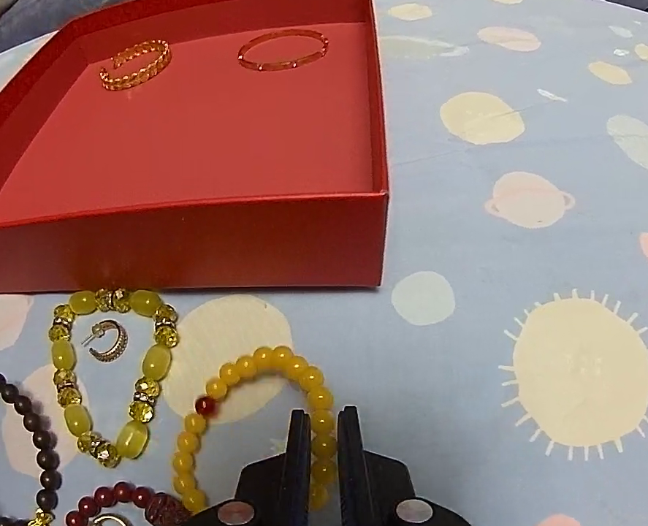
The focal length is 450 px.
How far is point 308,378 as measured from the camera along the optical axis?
15.0cm

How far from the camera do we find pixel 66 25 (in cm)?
28.8

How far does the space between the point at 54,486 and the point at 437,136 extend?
0.24 metres

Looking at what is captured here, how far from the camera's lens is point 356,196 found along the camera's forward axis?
13.1 cm

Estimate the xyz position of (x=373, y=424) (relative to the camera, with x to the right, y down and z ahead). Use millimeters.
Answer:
(17, 54, 144)

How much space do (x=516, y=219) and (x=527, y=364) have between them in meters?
0.07

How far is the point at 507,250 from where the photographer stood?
18.0cm

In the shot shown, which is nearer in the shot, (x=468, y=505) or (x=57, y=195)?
(x=468, y=505)

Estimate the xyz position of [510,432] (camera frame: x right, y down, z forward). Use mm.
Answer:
(64, 56, 137)

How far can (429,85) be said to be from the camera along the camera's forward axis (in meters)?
0.25

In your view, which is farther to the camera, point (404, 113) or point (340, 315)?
point (404, 113)

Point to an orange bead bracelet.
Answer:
(248, 371)

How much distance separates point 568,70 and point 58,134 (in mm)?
352

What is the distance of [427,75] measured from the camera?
0.26 metres

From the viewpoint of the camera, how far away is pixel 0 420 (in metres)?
0.15

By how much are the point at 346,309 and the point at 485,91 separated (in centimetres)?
16.7

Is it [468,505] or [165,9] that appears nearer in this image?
[468,505]

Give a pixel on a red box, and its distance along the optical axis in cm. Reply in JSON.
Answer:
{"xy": [148, 254], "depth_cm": 15.8}

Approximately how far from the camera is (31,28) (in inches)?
29.87
